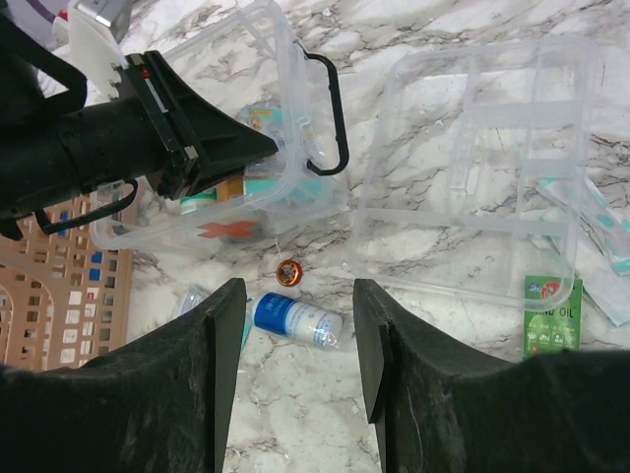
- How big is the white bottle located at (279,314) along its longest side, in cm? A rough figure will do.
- It measures roughly 9 cm.
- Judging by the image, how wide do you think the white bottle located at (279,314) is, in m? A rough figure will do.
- The white bottle located at (279,314): about 0.03 m.
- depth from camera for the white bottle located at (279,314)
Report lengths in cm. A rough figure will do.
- The depth is 34 cm.
